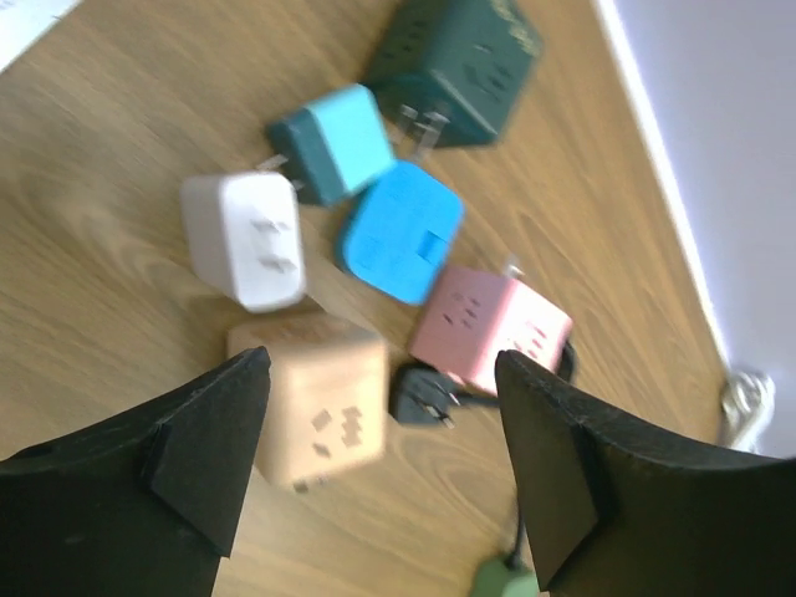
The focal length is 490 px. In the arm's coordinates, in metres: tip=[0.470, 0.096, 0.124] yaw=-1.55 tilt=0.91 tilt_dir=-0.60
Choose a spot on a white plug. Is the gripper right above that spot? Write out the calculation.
White plug: pixel (239, 217)
Going straight down, the gripper lands at: (258, 307)
Error right in the picture ~ -0.028 m
Error up in the picture ~ 0.043 m
Picture right, in the arm's axes = (cos(yaw), sin(yaw)) = (cos(-1.55), sin(-1.55)) = (0.021, -1.000)
Picture up, in the arm's axes = (-sin(yaw), cos(yaw)) = (1.000, 0.021)
Move = error right * picture right + error up * picture up = -0.028 * (0.021, -1.000) + 0.043 * (1.000, 0.021) = (0.042, 0.029) m
Goal = tip + move = (0.470, 0.096) + (0.042, 0.029) = (0.512, 0.125) m
Length of the move = sqrt(0.042**2 + 0.029**2) = 0.051 m
Lined up (within 0.02 m)? 0.051 >= 0.02, so no
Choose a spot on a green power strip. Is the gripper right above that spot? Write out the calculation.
Green power strip: pixel (495, 578)
Going straight down, the gripper lands at: (258, 307)
Error right in the picture ~ 0.171 m
Error up in the picture ~ -0.234 m
Picture right, in the arm's axes = (cos(yaw), sin(yaw)) = (cos(-1.55), sin(-1.55)) = (0.021, -1.000)
Picture up, in the arm's axes = (-sin(yaw), cos(yaw)) = (1.000, 0.021)
Move = error right * picture right + error up * picture up = 0.171 * (0.021, -1.000) + (-0.234) * (1.000, 0.021) = (-0.230, -0.176) m
Goal = tip + move = (0.470, 0.096) + (-0.230, -0.176) = (0.240, -0.080) m
Length of the move = sqrt((-0.230)**2 + (-0.176)**2) = 0.290 m
Lined up (within 0.02 m)? 0.290 >= 0.02, so no
